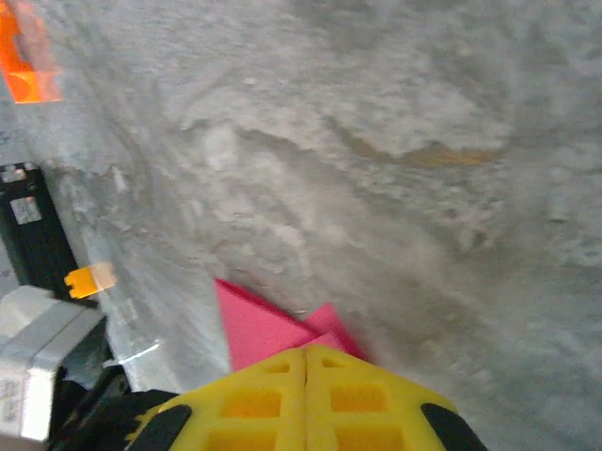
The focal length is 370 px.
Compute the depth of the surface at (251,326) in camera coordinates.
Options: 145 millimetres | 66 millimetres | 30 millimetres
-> 145 millimetres
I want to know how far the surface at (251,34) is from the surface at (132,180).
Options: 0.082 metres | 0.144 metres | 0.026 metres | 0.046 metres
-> 0.144 metres
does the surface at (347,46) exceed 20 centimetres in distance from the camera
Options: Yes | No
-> No
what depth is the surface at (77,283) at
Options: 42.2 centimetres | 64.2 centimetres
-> 42.2 centimetres
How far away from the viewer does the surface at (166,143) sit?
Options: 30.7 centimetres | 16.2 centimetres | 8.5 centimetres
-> 16.2 centimetres
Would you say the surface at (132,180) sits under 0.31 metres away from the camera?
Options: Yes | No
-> Yes
